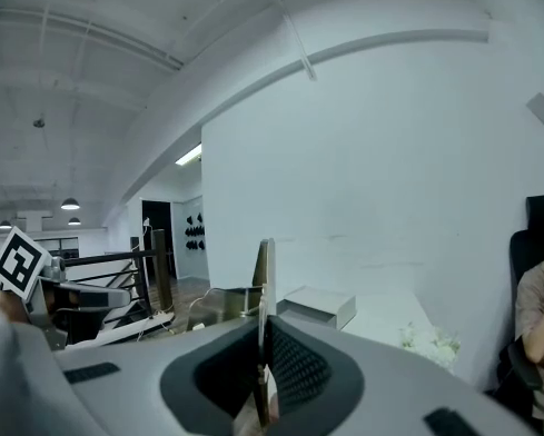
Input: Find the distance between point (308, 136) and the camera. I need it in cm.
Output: 89.4 cm
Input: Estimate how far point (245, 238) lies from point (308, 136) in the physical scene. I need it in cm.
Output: 74.4 cm
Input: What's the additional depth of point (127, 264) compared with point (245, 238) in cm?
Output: 151.5 cm
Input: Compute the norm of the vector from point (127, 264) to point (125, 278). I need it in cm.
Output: 31.2 cm
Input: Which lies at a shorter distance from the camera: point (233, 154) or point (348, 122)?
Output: point (348, 122)
